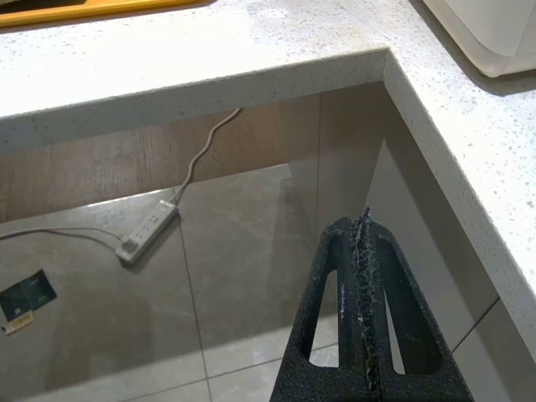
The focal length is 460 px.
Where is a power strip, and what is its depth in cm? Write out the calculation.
Position in the image: (135, 243)
Endpoints: (121, 260), (170, 201)
Apparent size = √((170 - 121)² + (260 - 201)²) = 77 px
Physical size ≈ 21.7 cm
Distance from the camera = focal length · physical size / apparent size = 460 · 21.7 / 77 = 129.6 cm
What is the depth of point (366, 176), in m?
0.64
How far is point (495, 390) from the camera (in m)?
0.42
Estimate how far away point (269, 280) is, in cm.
122.5
